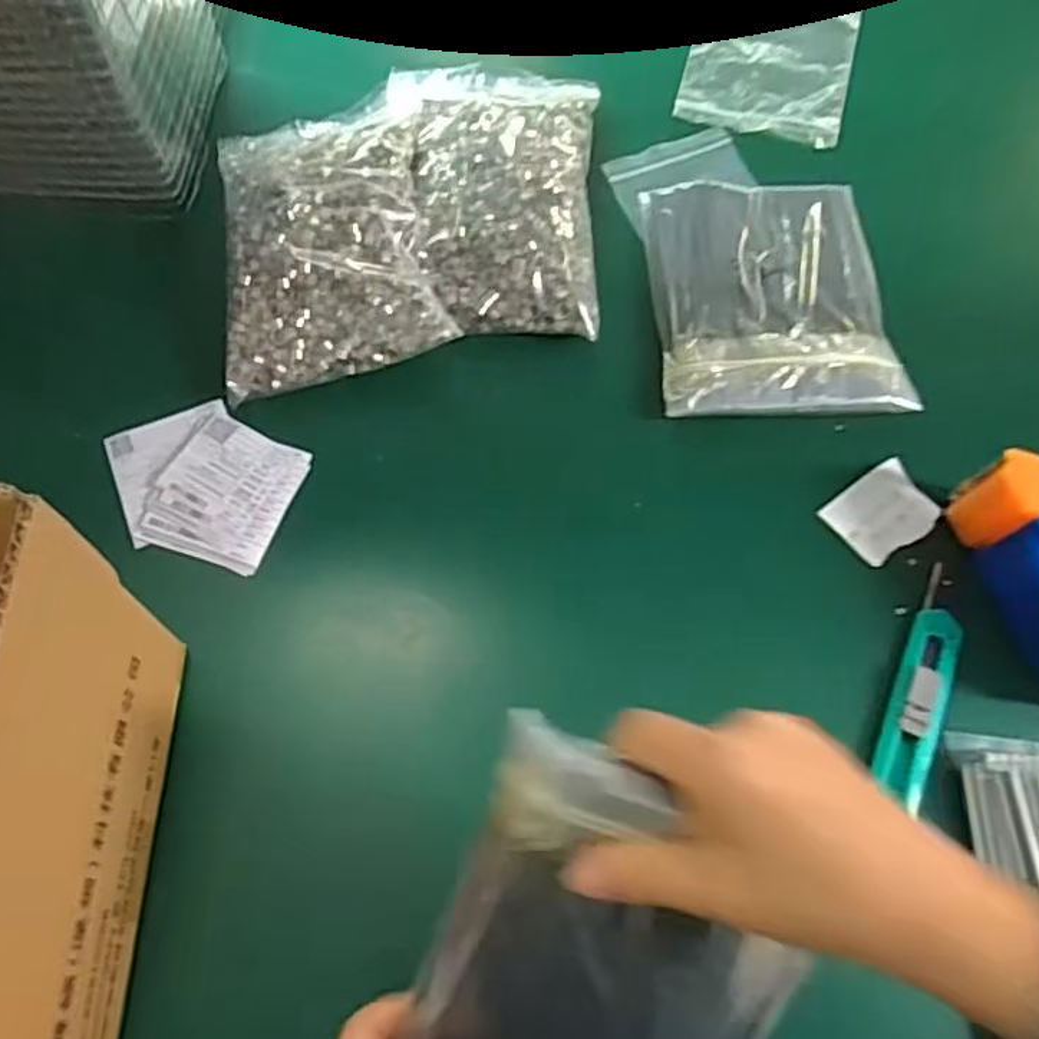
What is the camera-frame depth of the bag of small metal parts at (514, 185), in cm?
56.2
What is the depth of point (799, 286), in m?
0.527
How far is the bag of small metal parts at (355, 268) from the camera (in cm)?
54.5
